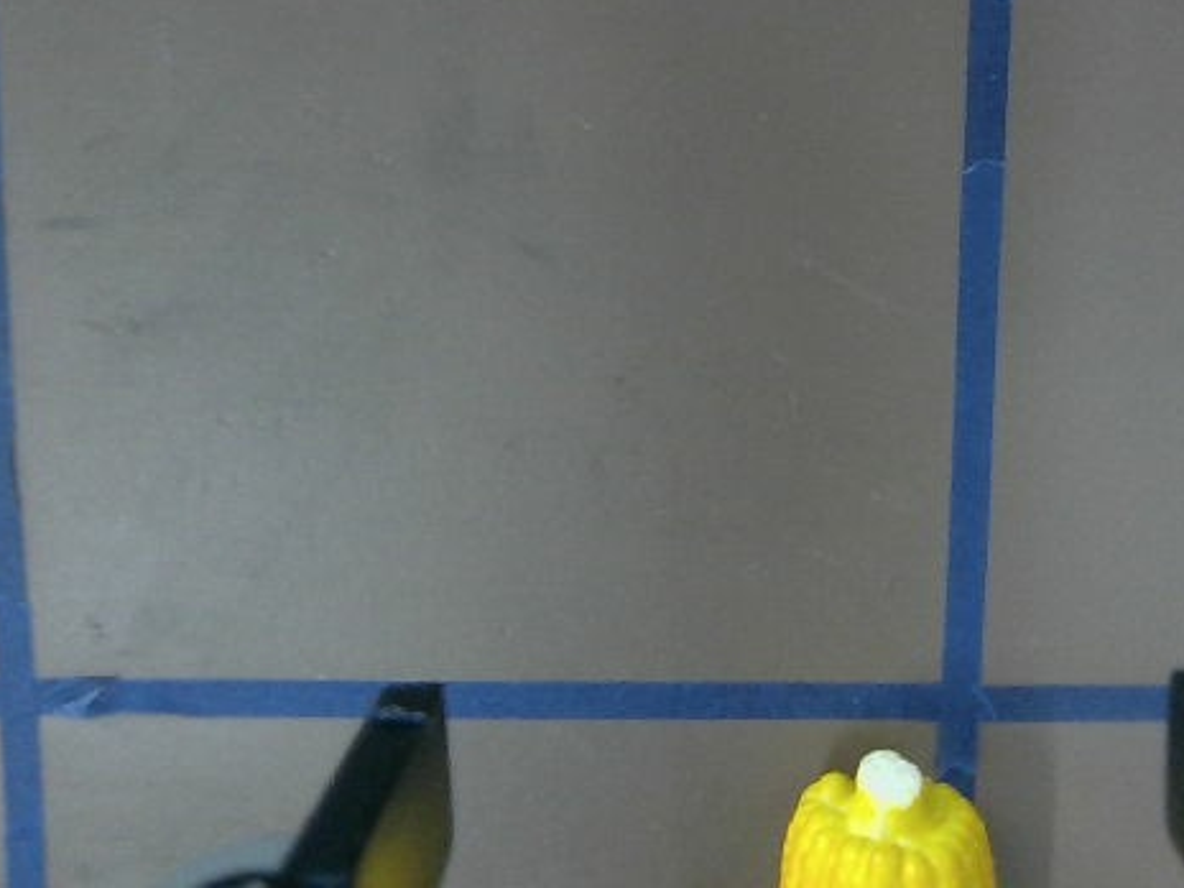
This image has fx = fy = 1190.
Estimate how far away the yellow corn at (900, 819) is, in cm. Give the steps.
True size ~ 4.2 cm
Edges: (794, 819), (978, 819)
Size in pixels = 978 - 794 = 184 px
Distance from the camera = focal length * true size / size in pixels = 1190 * 4.2 / 184 = 27.2 cm
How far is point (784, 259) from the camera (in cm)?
28.5
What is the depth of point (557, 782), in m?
0.30
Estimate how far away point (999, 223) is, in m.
0.28
